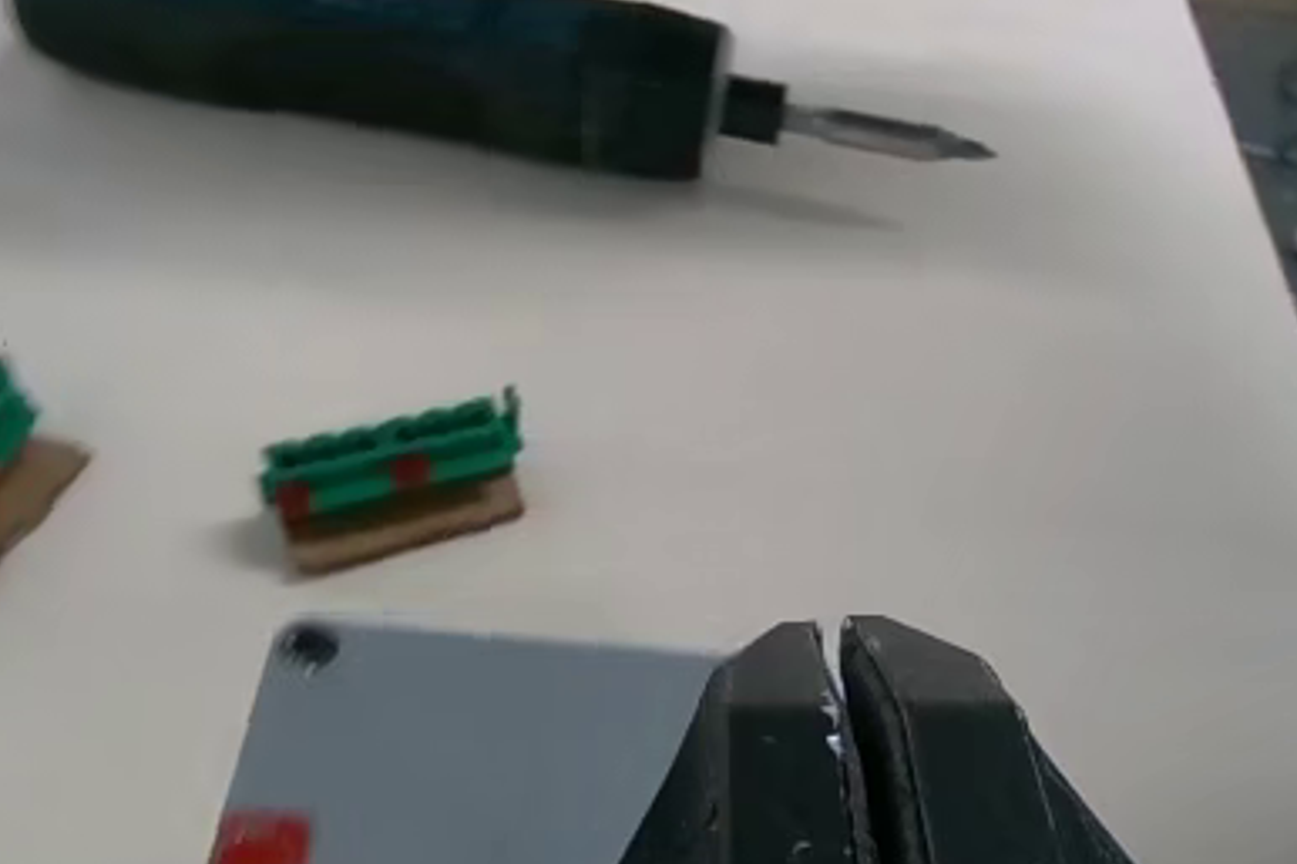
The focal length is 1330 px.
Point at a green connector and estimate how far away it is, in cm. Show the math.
Pixel: (327, 475)
Endpoints: (260, 490), (515, 429)
Size in the image = √((515 − 260)² + (490 − 429)²) = 262 px
True size ≈ 4.5 cm
Depth = focal length × true size ÷ size in the image = 1330 × 4.5 ÷ 262 = 22.8 cm
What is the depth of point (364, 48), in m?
0.309
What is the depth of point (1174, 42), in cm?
40.5
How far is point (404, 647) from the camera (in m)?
0.165
